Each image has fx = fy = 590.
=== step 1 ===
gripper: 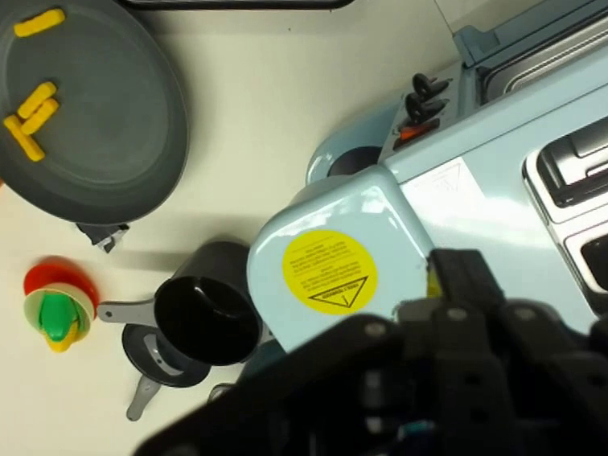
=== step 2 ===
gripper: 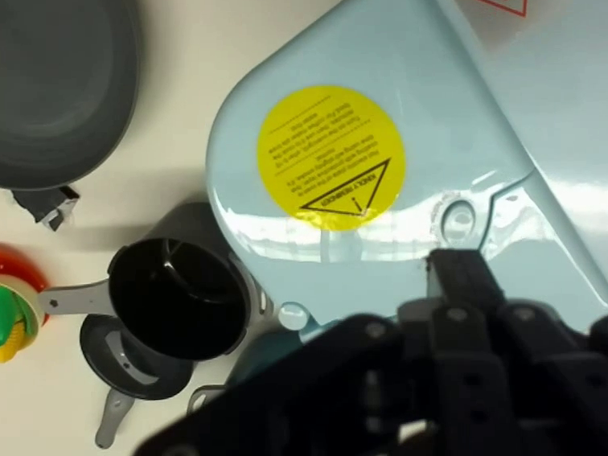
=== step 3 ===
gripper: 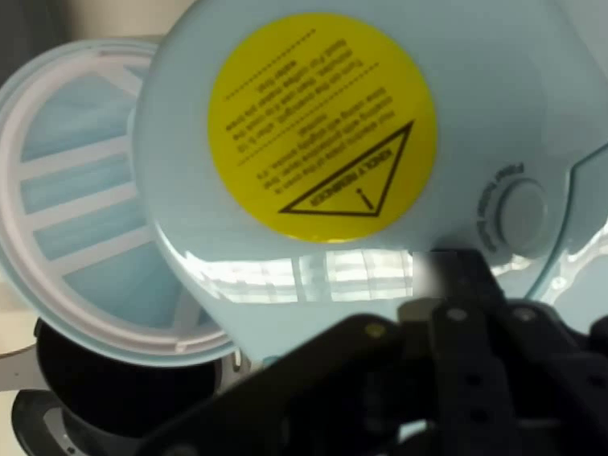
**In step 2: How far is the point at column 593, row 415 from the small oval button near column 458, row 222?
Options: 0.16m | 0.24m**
0.16m

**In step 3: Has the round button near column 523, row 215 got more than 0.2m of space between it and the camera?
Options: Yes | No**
No

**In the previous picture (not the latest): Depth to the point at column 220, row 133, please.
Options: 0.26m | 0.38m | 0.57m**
0.26m

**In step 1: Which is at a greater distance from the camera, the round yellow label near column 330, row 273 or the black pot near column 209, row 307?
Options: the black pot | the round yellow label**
the black pot

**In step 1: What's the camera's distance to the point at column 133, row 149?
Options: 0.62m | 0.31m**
0.62m

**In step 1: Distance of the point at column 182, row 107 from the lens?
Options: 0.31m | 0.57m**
0.57m

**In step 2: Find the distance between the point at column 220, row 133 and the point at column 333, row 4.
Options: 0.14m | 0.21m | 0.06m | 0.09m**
0.21m

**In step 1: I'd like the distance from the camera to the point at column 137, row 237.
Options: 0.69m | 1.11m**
0.69m

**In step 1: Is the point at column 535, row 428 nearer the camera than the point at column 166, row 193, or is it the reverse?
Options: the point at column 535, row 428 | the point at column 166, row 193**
the point at column 535, row 428

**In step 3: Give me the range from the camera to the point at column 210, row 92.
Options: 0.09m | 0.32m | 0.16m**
0.16m

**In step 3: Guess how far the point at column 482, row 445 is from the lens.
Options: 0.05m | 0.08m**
0.08m

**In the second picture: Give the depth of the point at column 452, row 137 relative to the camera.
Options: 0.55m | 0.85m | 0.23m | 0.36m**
0.23m

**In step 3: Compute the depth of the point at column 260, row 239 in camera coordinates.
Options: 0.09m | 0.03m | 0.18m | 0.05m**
0.18m

